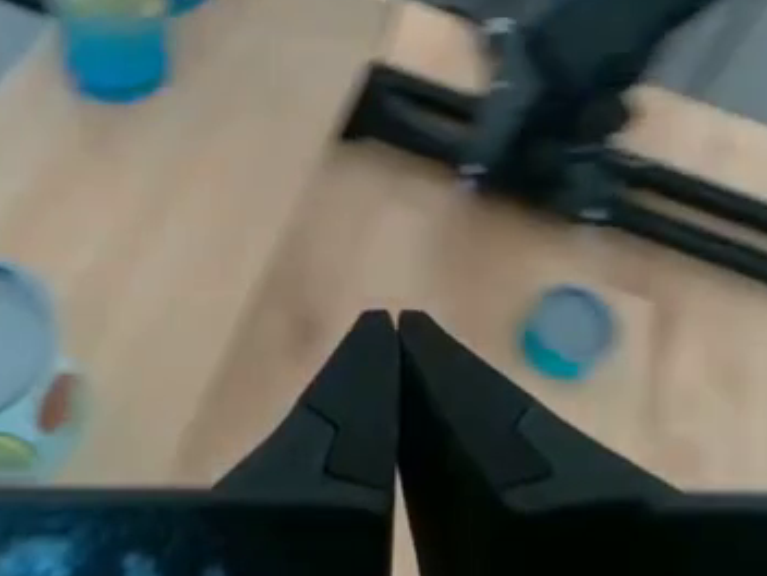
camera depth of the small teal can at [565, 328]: 50.9 cm
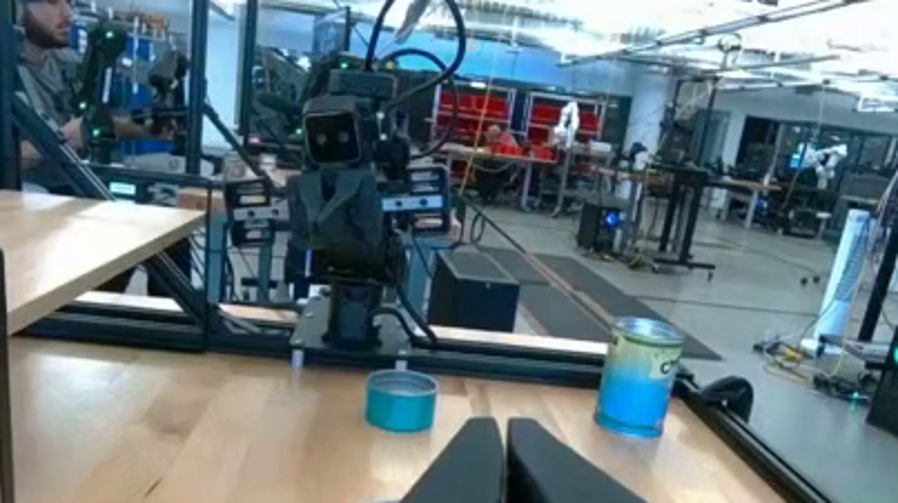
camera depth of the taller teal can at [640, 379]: 66.1 cm
